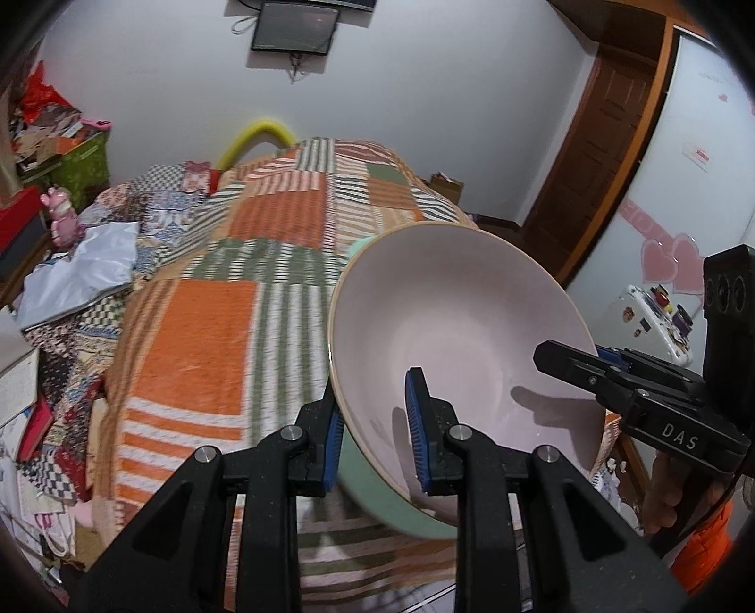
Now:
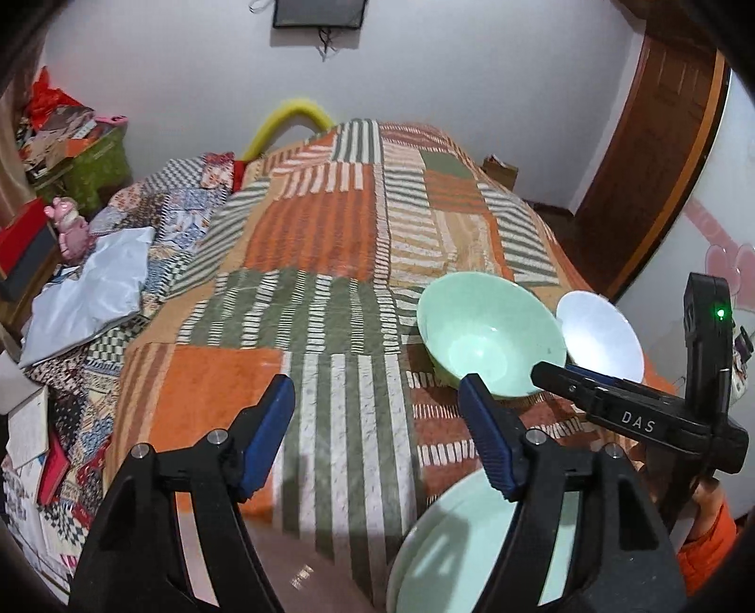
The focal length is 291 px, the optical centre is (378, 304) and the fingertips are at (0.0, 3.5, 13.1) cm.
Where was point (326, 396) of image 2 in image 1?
[287, 306]
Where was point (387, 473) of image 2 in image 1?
[327, 349]
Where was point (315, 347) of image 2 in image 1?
[281, 280]
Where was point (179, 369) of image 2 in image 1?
[182, 293]
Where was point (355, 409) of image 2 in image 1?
[307, 314]
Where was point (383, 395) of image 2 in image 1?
[326, 306]
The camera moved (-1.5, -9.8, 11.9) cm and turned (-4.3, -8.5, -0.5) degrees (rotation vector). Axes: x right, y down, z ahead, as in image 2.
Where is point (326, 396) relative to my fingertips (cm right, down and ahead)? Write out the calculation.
In image 1: (287, 306)
Lens distortion: small
Corrected for the turn = (287, 306) rotated by (4.3, 8.5, 0.5) degrees = (333, 284)
Parallax in y = 284 − 396 = -112 px
Pixels from centre = 284 − 304 = -20 px
Depth = (focal length × move down − pixels from centre × move ahead) / parallax = (291 × (-9.8) − (-20) × 11.9) / (-112) = (-2851.8 − (-238)) / (-112) = -2613.8 / (-112) = 23.3 cm
Right of the camera ≈ -4.3 cm
Down from the camera ≈ 7.7 cm
Offset = (right, down, depth) − fingertips = (-4.3, 7.7, 23.3) − (0.0, 3.5, 13.1) = (-4.3, 4.2, 10.2) cm
Would closing now pinch that exact spot? no
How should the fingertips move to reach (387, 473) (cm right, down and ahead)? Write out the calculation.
In image 1: (327, 349)
Lens distortion: too large to triangulate
Depth ≈ 18.3 cm
Right of the camera ≈ 0.7 cm
Down from the camera ≈ 12.1 cm
Offset = (right, down, depth) − fingertips = (0.7, 12.1, 18.3) − (0.0, 3.5, 13.1) = (0.7, 8.6, 5.2) cm
Would closing now pinch that exact spot? no
